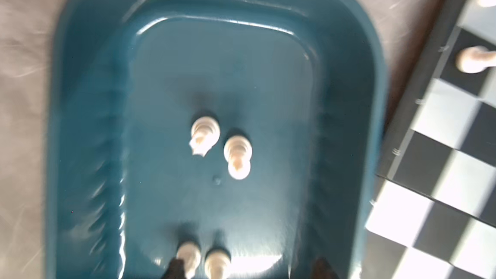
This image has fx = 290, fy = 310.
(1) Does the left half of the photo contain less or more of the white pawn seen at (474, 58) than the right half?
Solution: Less.
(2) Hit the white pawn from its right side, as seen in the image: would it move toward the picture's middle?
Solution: Yes.
